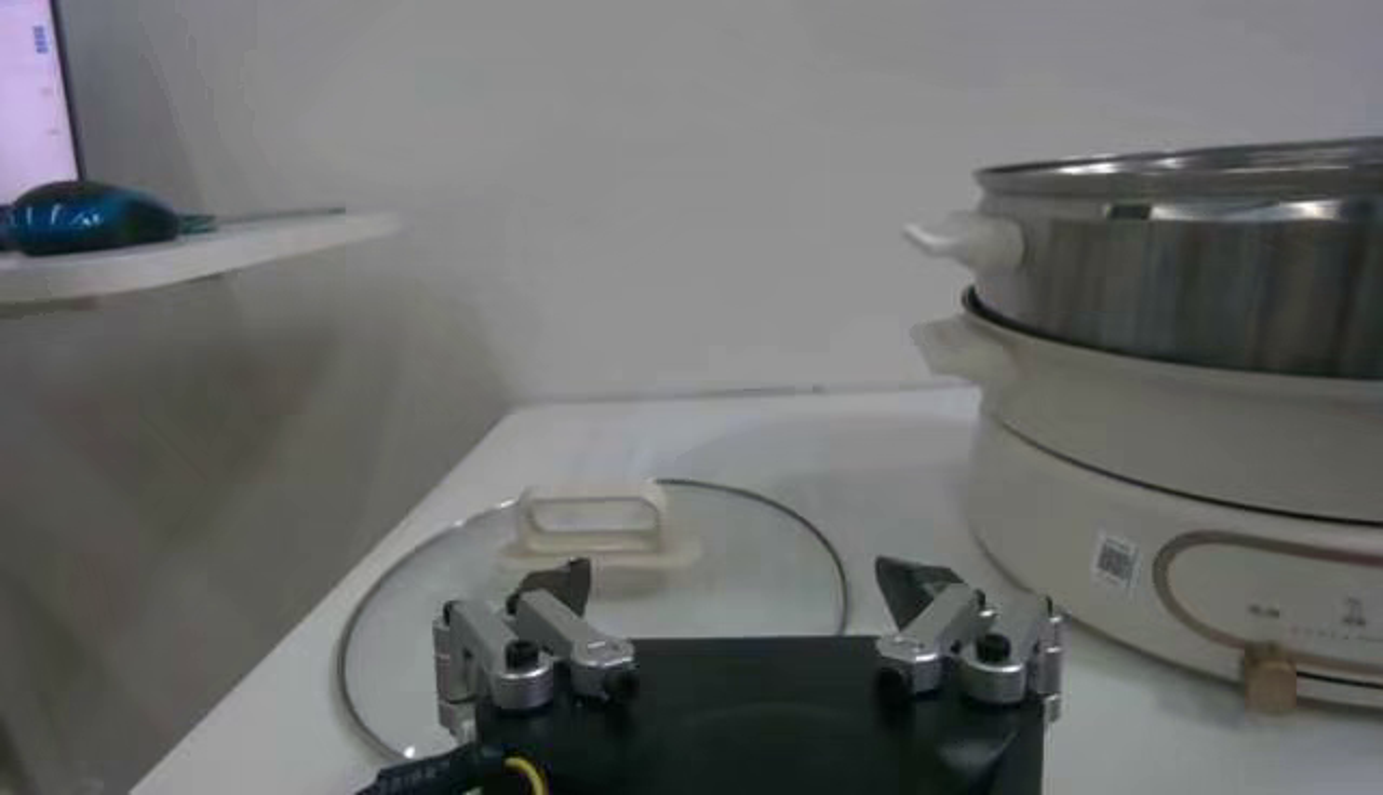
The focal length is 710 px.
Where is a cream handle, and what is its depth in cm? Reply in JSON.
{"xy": [973, 238], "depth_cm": 34.3}
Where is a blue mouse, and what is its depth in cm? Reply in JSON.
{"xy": [74, 217], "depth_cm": 38.3}
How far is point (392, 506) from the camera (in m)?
0.825
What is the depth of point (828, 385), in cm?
72.9
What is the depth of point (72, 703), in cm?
97.1
